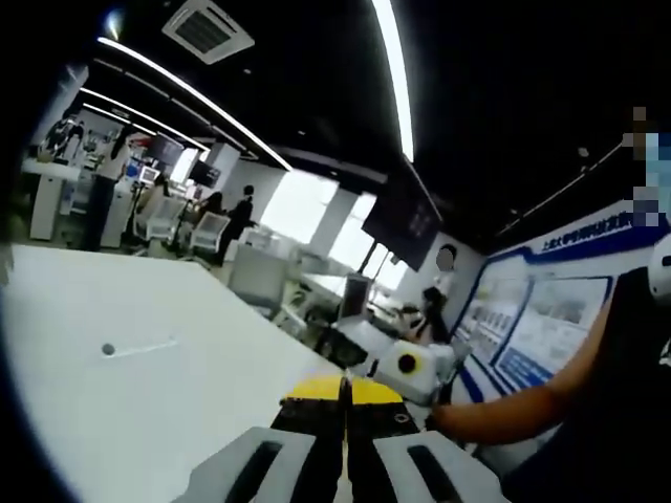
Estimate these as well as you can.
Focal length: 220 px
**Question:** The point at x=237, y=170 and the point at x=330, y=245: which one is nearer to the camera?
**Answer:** The point at x=330, y=245.

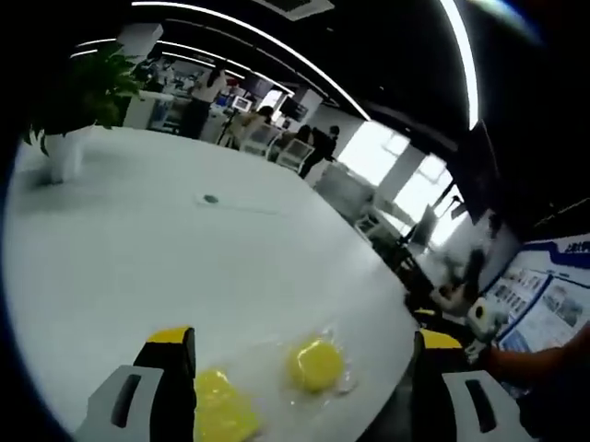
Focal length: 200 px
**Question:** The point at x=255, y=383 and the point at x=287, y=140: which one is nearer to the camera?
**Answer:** The point at x=255, y=383.

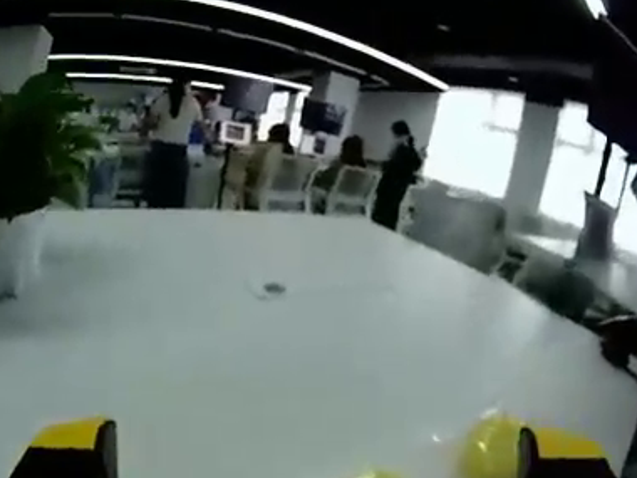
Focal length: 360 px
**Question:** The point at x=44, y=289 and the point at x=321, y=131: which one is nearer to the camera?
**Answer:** The point at x=44, y=289.

